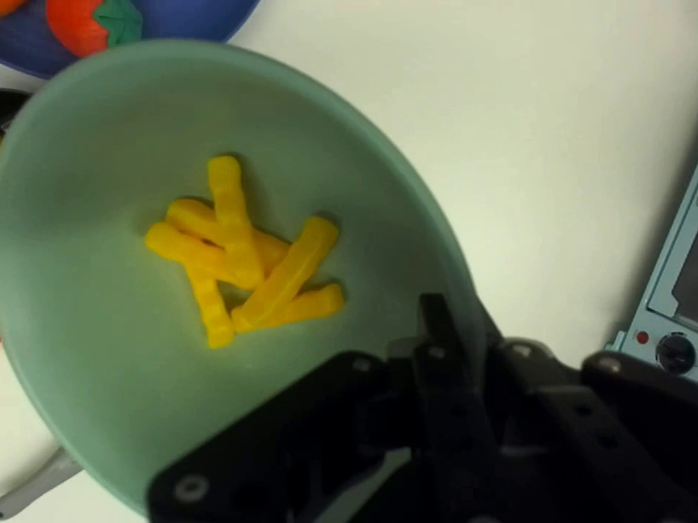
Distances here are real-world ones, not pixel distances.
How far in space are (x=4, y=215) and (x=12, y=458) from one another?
14.28 inches

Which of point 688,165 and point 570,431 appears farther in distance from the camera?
point 688,165

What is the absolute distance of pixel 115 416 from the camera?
0.21m

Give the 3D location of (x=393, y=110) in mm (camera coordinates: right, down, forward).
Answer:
(38, -128, 452)

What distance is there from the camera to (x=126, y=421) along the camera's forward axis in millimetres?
207

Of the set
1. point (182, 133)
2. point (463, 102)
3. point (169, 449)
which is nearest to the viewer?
point (182, 133)

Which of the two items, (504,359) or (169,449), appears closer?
(504,359)

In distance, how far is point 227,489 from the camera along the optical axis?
0.280ft

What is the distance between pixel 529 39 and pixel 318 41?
0.19 meters

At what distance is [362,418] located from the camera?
0.387 feet

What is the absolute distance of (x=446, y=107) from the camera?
1.527ft

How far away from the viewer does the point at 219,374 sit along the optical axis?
233mm

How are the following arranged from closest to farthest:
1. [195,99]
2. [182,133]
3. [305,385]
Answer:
[305,385] → [195,99] → [182,133]

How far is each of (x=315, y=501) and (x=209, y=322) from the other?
0.14 meters

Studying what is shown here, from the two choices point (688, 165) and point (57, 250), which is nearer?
point (57, 250)

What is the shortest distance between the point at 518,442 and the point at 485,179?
0.41 metres

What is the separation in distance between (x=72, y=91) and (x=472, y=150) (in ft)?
1.29

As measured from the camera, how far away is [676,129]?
55.8cm

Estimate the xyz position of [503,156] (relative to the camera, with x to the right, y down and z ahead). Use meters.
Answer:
(0.144, -0.098, 0.498)

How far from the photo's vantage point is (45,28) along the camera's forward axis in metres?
0.35

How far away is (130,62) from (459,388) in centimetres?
11.4

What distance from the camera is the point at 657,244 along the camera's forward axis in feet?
1.97

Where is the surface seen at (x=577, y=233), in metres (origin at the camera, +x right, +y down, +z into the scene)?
(0.238, -0.029, 0.556)
